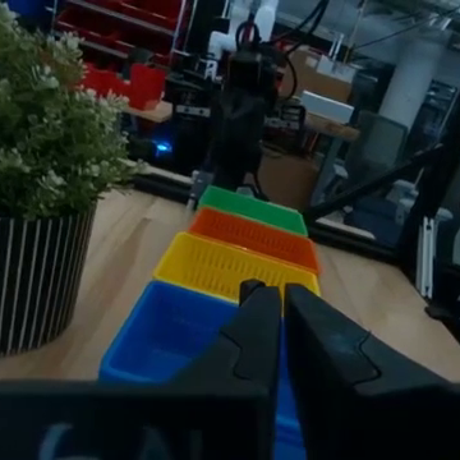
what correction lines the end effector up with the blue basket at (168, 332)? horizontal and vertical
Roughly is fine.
left 71 mm, then down 116 mm

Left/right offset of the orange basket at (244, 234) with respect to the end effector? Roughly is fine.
left 18 mm

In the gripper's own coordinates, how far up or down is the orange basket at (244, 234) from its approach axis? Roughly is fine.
down 120 mm

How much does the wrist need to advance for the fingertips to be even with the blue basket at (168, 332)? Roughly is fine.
roughly 164 mm

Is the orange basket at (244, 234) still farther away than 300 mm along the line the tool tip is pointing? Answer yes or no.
yes

